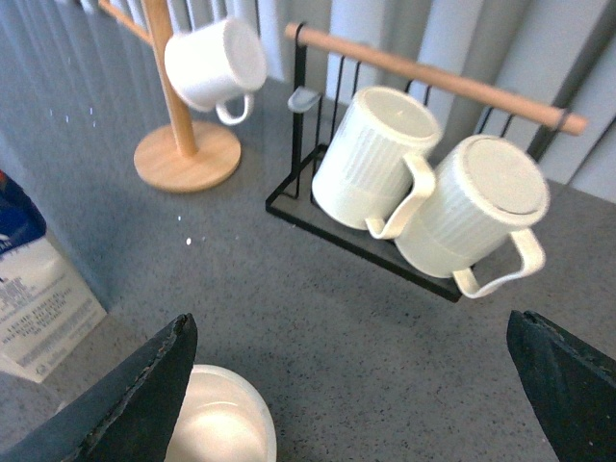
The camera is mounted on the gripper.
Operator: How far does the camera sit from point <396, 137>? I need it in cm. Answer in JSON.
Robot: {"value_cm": 27.9}
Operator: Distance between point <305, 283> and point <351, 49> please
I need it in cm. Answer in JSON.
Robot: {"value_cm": 21.6}
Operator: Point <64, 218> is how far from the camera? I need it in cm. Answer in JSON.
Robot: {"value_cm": 41.7}
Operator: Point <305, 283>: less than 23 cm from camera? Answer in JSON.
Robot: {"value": false}
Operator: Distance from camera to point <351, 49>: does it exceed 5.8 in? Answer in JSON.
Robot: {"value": true}
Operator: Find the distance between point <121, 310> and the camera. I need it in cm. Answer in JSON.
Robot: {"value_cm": 34.8}
